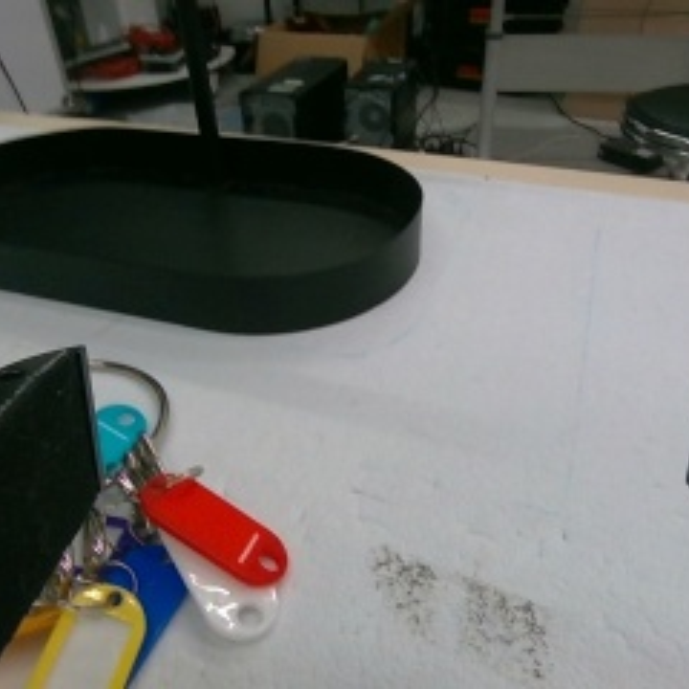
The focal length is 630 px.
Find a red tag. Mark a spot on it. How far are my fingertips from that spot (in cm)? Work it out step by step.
Where the fingertips would meet: at (375, 380), depth ≈ 11.2 cm
Red tag: at (185, 509), depth ≈ 18.1 cm
Ahead = object depth - fingertip depth = 18.1 - 11.2 = 6.9 cm
Right of the fingertips ≈ -5.0 cm
Down from the fingertips ≈ 4.2 cm
Straight-line distance = √(ahead² + right² + down²) = √(6.9² + (-5.0)² + 4.2²) = 9.5 cm
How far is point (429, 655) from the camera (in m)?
0.16
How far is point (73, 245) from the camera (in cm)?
35.4
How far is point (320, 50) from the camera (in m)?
2.57
